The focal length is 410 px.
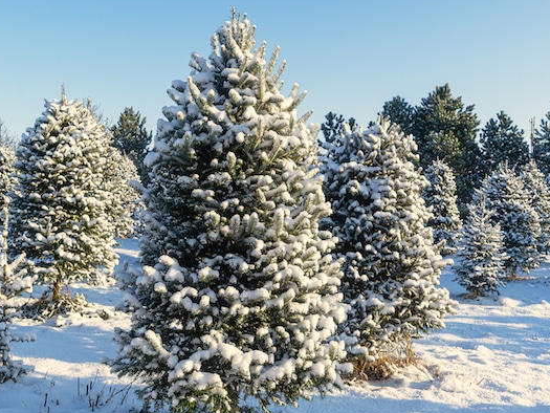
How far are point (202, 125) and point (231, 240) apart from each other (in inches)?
56.8

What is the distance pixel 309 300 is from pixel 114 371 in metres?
2.51

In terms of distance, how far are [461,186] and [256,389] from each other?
1630 inches

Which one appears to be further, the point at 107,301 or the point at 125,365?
the point at 107,301

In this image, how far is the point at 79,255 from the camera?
12.0 meters

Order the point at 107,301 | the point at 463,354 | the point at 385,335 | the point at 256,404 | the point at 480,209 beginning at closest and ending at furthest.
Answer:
the point at 256,404, the point at 385,335, the point at 463,354, the point at 107,301, the point at 480,209

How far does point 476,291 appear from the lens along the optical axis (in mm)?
20256

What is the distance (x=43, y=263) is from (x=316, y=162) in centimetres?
834

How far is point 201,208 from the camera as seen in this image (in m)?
4.82

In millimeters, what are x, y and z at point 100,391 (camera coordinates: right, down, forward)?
(-2949, 3116, 6854)

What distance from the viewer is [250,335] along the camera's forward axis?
4683 mm

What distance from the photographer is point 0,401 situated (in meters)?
6.00

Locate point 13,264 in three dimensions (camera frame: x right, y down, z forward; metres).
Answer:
(-4.24, 0.94, 6.60)

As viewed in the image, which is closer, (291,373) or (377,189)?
(291,373)

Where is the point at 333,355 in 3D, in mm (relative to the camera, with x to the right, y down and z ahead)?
(670, 1708, 4703)

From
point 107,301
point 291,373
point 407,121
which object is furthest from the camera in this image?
point 407,121

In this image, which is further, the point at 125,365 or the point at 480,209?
the point at 480,209

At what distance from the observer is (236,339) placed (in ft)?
15.5

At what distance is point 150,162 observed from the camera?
5071mm

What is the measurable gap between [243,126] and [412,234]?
5408 mm

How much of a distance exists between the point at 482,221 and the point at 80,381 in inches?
787

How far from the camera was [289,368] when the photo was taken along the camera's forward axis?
4.37m

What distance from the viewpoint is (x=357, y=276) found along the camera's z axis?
834 centimetres
